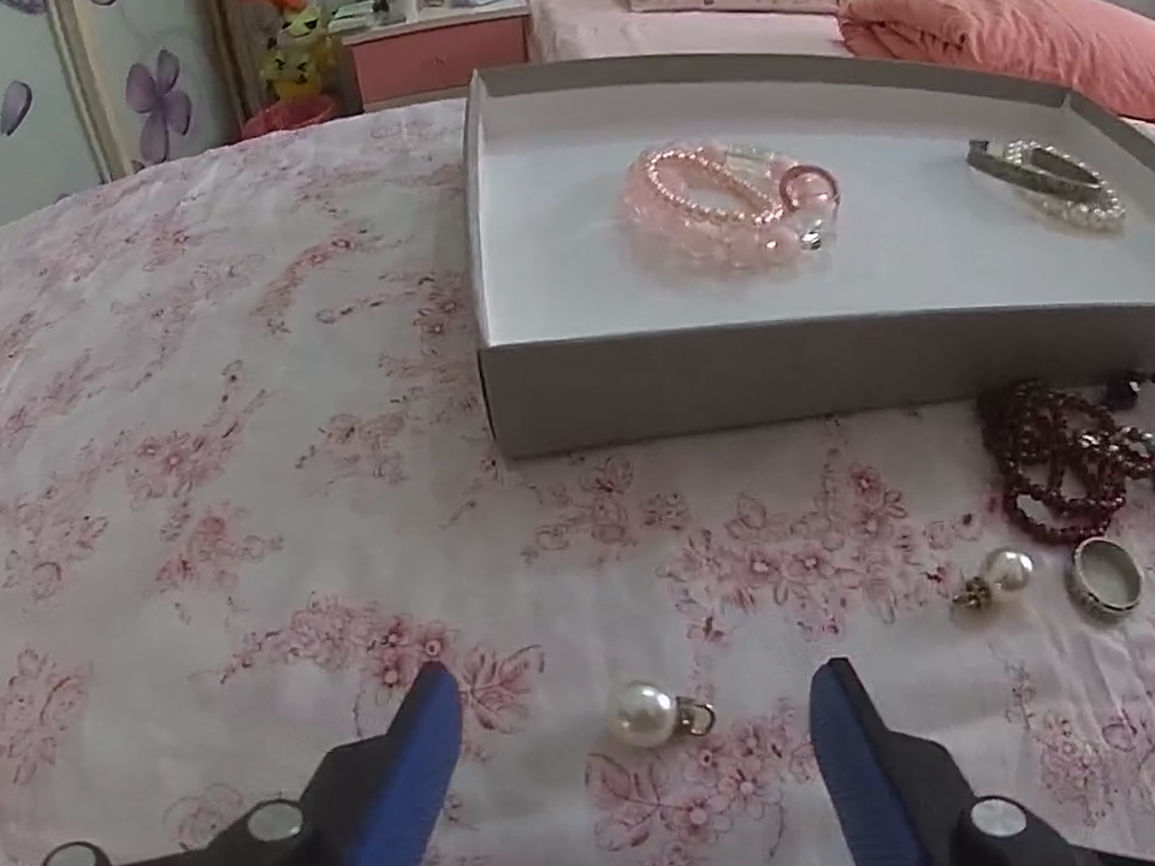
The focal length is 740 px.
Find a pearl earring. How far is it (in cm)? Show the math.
Location: (645, 713)
Endpoints: (610, 705), (701, 735)
Apparent size = sqrt((701 - 610)^2 + (735 - 705)^2) = 96 px
Real size ≈ 1.8 cm
Depth = focal length * real size / apparent size = 740 * 1.8 / 96 = 13.9 cm
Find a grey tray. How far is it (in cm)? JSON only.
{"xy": [883, 356], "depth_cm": 17.1}
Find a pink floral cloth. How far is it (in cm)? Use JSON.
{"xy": [101, 494], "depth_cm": 17.1}
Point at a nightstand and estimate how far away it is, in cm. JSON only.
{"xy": [438, 49], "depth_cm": 153.4}
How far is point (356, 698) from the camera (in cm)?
13.8
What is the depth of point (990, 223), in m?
0.259
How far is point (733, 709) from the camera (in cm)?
13.8
